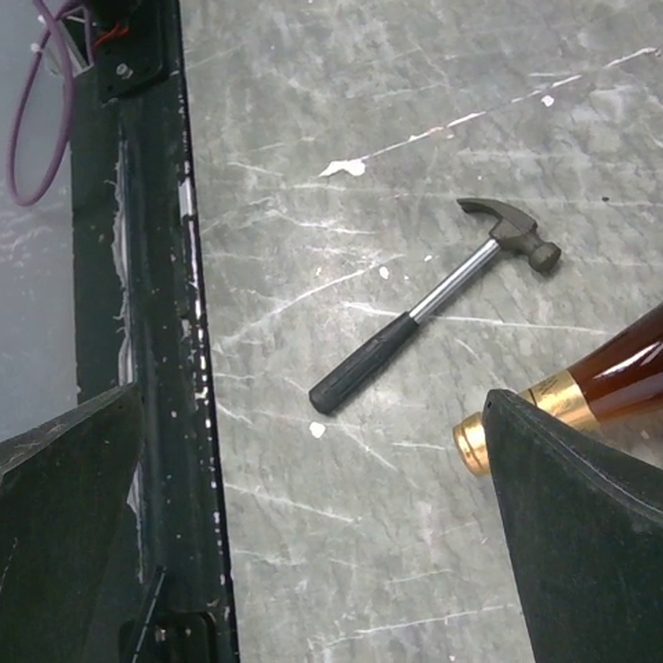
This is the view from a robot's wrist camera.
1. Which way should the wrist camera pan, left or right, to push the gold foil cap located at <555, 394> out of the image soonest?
Left.
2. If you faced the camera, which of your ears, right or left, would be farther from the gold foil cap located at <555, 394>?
Right.
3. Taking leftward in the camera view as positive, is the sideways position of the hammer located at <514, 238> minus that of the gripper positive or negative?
Negative.
